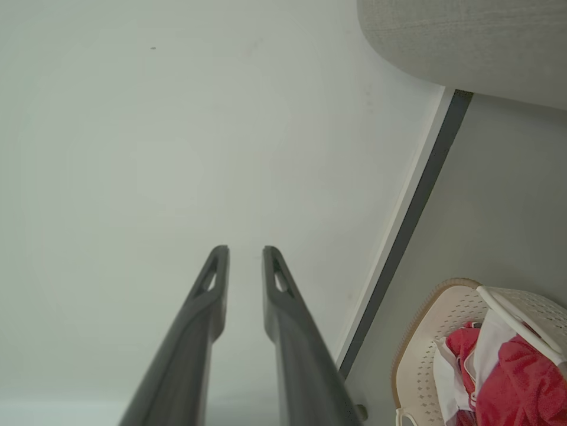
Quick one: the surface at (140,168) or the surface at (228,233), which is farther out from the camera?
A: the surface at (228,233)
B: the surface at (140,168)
A: the surface at (228,233)
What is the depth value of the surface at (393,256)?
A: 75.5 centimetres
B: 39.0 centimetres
A: 75.5 centimetres
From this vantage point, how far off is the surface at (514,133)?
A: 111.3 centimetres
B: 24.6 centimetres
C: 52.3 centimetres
C: 52.3 centimetres
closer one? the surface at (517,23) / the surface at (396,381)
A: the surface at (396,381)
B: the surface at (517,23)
B: the surface at (517,23)
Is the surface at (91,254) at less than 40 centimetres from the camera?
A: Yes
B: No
B: No
